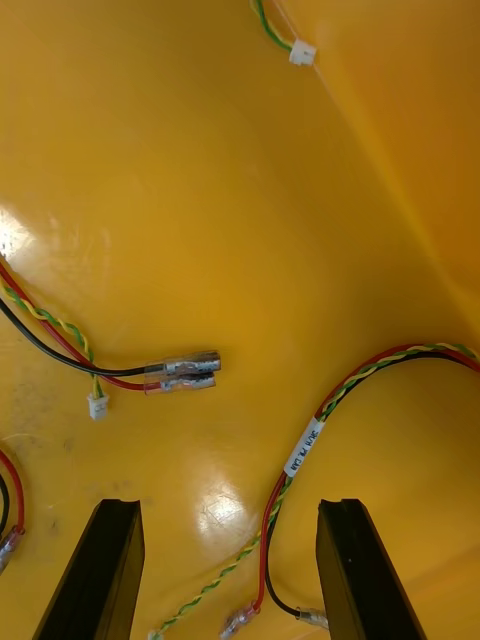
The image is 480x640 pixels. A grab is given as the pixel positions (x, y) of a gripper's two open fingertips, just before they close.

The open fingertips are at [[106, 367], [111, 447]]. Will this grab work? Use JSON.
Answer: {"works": false, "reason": "slips"}

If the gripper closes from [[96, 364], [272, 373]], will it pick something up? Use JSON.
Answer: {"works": false, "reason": "finger_hits_object"}

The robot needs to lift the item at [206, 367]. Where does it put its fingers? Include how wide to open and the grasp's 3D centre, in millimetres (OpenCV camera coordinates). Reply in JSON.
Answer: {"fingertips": [[171, 301], [173, 429]], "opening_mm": 44, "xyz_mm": [-19, 16, 124]}

